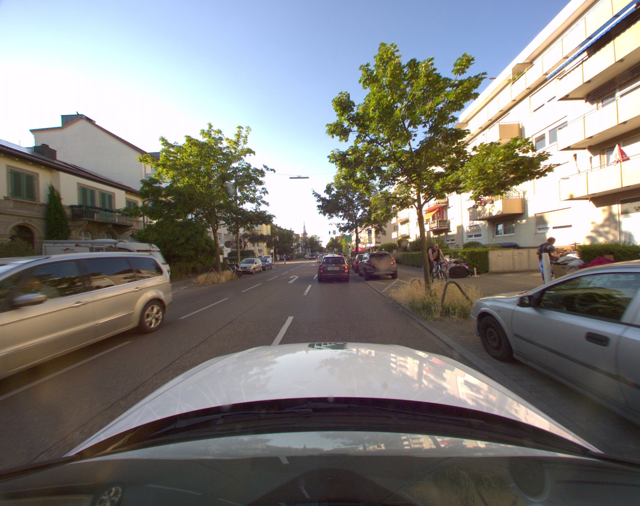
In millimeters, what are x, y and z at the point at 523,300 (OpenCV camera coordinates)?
(2243, 547, 2696)

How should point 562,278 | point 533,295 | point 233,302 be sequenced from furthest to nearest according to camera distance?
point 233,302
point 533,295
point 562,278

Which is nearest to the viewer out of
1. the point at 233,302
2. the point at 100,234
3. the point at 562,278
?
the point at 562,278

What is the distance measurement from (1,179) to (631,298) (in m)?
24.4

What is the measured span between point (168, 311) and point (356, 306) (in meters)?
4.78

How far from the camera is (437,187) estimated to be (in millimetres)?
5954

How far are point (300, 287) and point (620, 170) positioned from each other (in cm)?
1490

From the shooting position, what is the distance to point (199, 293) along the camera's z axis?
1111cm

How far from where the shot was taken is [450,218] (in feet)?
92.6

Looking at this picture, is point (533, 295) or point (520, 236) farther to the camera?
point (520, 236)

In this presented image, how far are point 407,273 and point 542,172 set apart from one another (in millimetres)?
10150

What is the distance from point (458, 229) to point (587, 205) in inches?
514

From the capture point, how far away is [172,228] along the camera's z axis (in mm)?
13452

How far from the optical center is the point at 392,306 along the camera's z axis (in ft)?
22.5

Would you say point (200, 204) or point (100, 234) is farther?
point (100, 234)

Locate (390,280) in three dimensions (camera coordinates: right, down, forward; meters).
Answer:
(3.56, 1.51, 12.79)

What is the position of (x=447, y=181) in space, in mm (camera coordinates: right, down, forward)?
(3005, -1676, 5831)

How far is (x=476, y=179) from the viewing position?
4784 mm

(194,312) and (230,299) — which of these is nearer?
(194,312)

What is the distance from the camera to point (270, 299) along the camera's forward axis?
802 centimetres

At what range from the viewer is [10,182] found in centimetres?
1412

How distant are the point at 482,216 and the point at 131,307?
907 inches

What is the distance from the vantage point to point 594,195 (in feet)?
41.0
